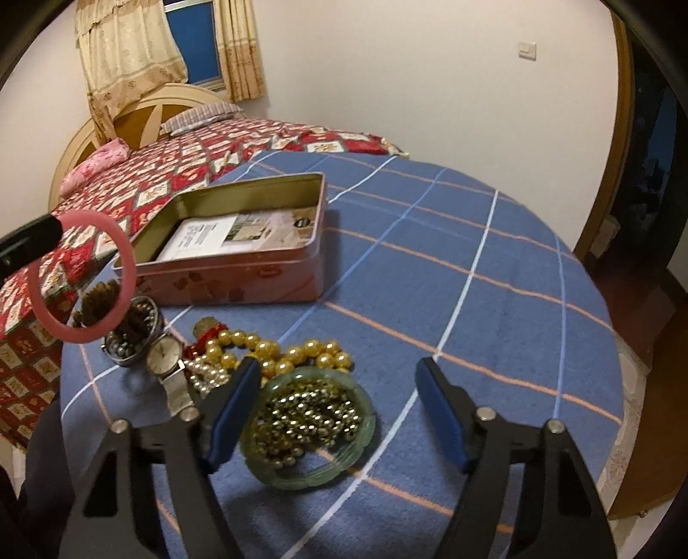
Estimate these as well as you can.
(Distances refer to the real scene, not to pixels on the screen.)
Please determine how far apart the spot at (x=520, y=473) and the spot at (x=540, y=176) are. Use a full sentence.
In the real scene, the spot at (x=520, y=473) and the spot at (x=540, y=176) are separated by 125.0 cm, point to point.
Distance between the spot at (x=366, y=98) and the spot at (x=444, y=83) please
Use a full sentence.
The spot at (x=444, y=83) lies at a distance from the spot at (x=366, y=98) of about 64.9 cm.
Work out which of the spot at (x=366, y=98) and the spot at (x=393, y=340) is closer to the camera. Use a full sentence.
Of the spot at (x=366, y=98) and the spot at (x=393, y=340), the one in front from the camera's view is the spot at (x=393, y=340).
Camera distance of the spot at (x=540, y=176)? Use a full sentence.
The spot at (x=540, y=176) is at a depth of 81.3 cm.
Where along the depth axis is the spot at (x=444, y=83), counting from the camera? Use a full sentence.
The estimated depth of the spot at (x=444, y=83) from the camera is 93.7 cm.
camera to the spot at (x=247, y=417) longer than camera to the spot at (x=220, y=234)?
No.
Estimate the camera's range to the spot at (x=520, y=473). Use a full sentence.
The spot at (x=520, y=473) has a depth from the camera of 8.8 cm.
